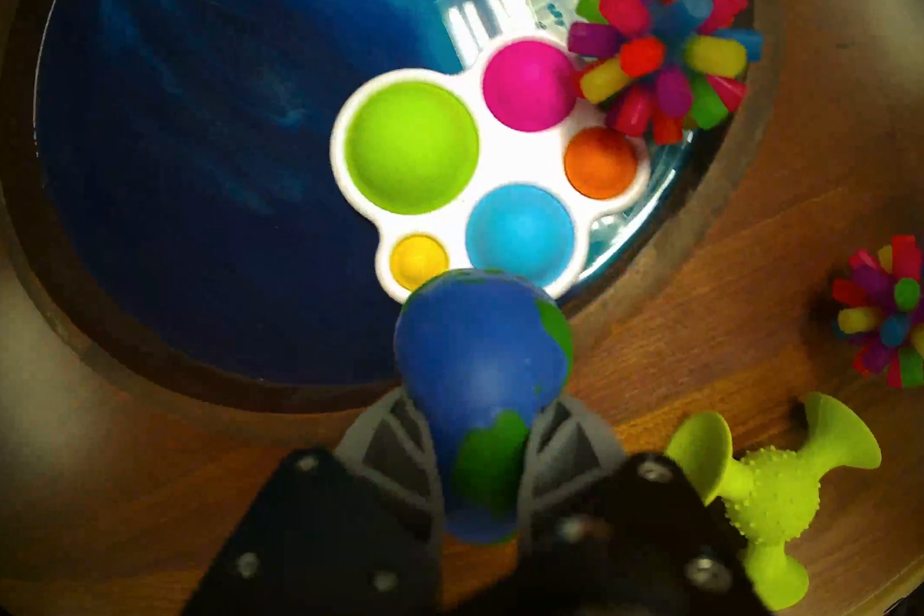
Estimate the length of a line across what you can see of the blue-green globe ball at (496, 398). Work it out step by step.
Physical size ~ 3.7 cm
Edge pixels: (427, 420), (567, 376)
Apparent size = sqrt((567 - 427)**2 + (420 - 376)**2) = 147 px
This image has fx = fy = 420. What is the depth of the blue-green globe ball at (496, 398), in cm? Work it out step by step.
Depth = focal length * physical size / apparent size = 420 * 3.7 / 147 = 10.6 cm
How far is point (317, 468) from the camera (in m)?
0.07
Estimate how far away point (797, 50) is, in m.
0.20
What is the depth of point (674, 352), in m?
0.21
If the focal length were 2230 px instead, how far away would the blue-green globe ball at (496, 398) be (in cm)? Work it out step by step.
Depth = focal length * physical size / apparent size = 2230 * 3.7 / 147 = 56.1 cm
